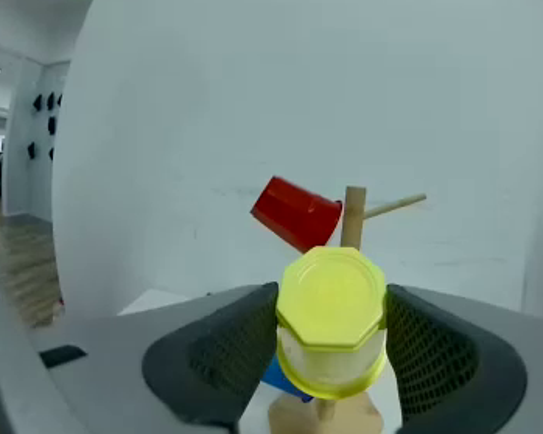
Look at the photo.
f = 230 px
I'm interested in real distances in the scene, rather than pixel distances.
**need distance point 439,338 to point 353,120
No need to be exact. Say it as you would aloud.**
five hundred seventeen millimetres

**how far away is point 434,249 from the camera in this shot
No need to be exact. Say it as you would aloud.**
five hundred thirteen millimetres

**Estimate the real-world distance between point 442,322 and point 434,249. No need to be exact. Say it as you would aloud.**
five hundred seventy-one millimetres

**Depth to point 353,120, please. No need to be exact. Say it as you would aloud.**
four hundred ninety millimetres

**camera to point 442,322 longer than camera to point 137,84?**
no

